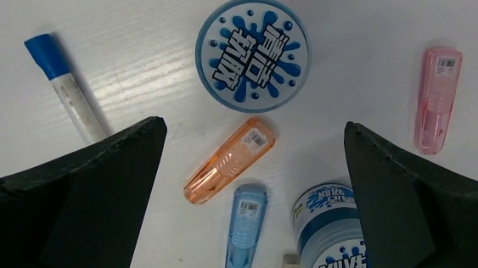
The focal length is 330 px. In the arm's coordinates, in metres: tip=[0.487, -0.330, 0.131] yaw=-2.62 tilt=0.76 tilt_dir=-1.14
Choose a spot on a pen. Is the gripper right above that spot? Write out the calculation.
Pen: at (42, 47)
Where the gripper would land: (249, 111)
Error right in the picture: about -0.142 m
Error up in the picture: about 0.036 m
Picture right, in the arm's axes = (cos(yaw), sin(yaw)) = (cos(-2.62), sin(-2.62)) = (-0.867, -0.498)
Picture up, in the arm's axes = (-sin(yaw), cos(yaw)) = (0.498, -0.867)
Move = error right * picture right + error up * picture up = -0.142 * (-0.867, -0.498) + 0.036 * (0.498, -0.867) = (0.141, 0.040) m
New position = tip + move = (0.487, -0.330) + (0.141, 0.040) = (0.628, -0.290) m
Length of the move = sqrt(0.141^2 + 0.040^2) = 0.147 m
Lined up (within 0.02 m)? 0.147 >= 0.02, so no
